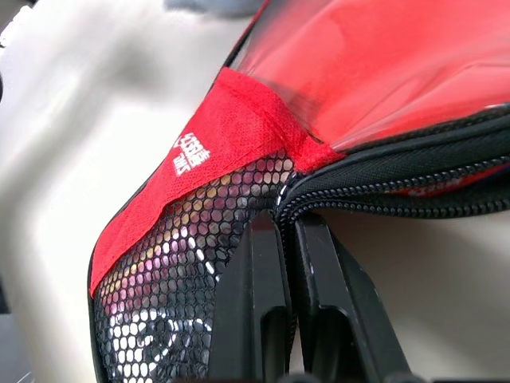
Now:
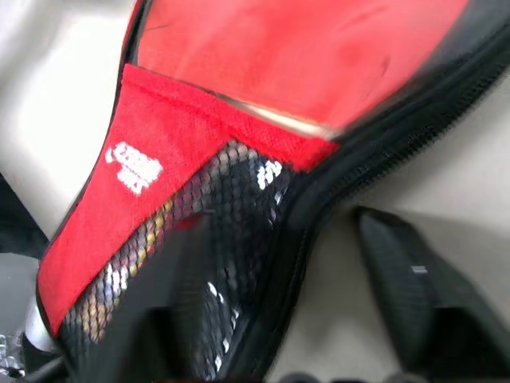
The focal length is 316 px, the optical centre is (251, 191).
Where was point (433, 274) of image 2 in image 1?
on the gripper
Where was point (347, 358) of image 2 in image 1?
out of view
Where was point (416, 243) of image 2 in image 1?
on the gripper
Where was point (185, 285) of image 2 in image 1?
on the gripper
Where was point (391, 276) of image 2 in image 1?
on the gripper
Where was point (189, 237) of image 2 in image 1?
on the gripper
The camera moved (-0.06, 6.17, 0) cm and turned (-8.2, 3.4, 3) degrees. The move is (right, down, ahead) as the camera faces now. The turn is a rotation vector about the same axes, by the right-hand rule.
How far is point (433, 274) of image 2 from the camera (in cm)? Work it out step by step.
Match in image 1: it moves with the camera, so can't triangulate
Depth ~ 6.9 cm
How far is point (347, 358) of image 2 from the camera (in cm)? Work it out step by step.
Match in image 1: out of view, so can't triangulate
Depth ~ 9.8 cm
